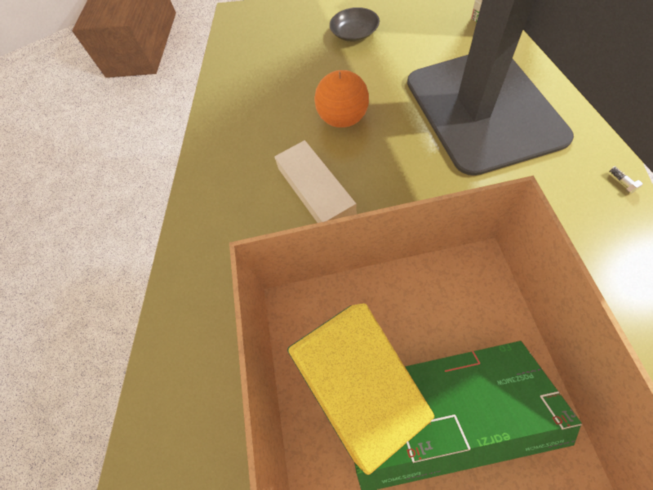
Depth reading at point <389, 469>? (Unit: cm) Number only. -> 30.9
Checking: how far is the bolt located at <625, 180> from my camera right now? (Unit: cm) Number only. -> 47.7
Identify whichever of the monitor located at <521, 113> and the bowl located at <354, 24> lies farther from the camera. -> bowl
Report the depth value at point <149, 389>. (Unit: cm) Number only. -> 42.8
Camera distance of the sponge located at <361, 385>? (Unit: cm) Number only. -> 29.5
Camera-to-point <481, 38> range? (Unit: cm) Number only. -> 47.1
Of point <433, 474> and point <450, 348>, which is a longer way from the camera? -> point <450, 348>
